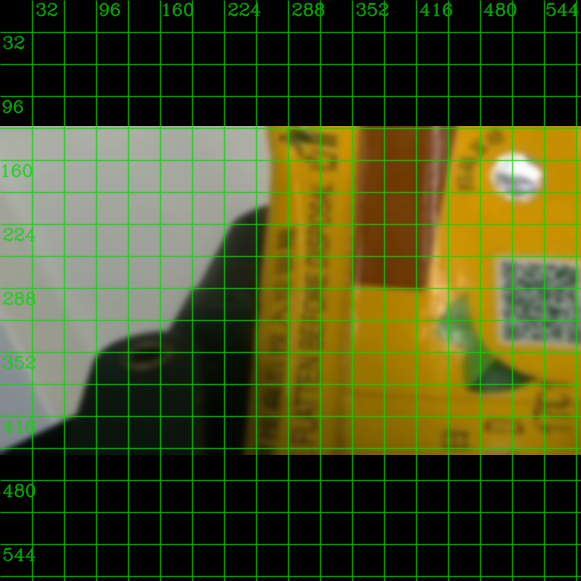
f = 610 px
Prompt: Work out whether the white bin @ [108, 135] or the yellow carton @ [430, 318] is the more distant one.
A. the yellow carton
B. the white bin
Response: B

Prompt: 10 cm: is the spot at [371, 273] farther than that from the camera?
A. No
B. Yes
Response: A

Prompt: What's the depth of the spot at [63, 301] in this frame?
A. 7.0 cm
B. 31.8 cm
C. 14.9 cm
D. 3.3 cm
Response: B

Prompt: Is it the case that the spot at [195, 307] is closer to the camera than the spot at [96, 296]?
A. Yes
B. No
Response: A

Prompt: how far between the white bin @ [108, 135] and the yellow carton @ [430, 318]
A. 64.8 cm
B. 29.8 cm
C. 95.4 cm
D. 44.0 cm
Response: B

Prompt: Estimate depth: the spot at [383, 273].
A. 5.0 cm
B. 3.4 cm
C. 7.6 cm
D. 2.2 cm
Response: C

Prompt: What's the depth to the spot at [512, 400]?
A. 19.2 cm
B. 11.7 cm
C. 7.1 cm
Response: C

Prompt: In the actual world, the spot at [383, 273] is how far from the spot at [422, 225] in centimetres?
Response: 0.8 cm.

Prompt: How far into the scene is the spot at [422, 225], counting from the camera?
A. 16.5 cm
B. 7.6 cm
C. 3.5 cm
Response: B

